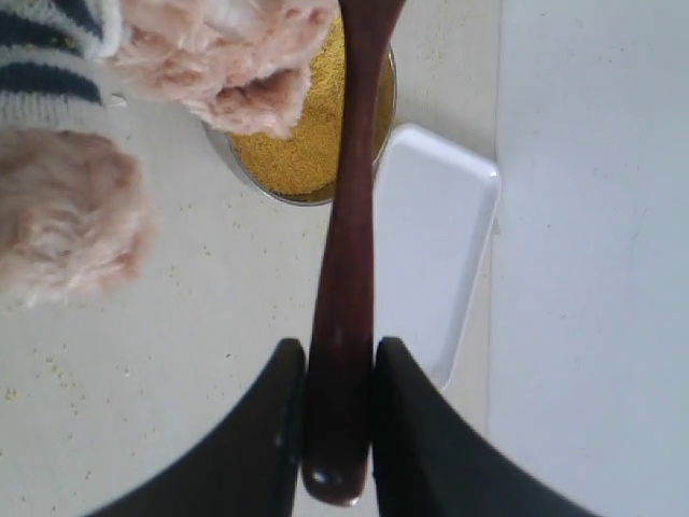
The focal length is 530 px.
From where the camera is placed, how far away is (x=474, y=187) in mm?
571

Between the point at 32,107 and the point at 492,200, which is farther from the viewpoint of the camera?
the point at 492,200

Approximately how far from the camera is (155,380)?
362mm

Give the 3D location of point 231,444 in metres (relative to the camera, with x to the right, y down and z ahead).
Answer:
(-0.016, 0.029, 0.075)

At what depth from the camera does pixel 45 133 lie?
0.14m

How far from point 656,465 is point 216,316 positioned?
0.46m

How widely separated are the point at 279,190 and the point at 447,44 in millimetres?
256

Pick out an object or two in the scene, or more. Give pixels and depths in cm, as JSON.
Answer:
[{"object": "pale table", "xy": [195, 357], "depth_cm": 37.9}]

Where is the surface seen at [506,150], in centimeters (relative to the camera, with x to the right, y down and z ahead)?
(17.9, -9.3, 57.8)

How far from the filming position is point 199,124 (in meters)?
0.35

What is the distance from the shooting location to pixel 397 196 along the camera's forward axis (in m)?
0.49

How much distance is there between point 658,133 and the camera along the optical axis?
0.46m

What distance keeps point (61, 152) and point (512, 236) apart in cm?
53.6

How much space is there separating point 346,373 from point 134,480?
1.084 ft

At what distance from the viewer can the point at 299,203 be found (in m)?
0.33

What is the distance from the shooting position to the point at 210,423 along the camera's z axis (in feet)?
1.31

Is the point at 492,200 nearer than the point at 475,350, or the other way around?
the point at 492,200

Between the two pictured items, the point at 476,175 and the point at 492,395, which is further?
the point at 492,395
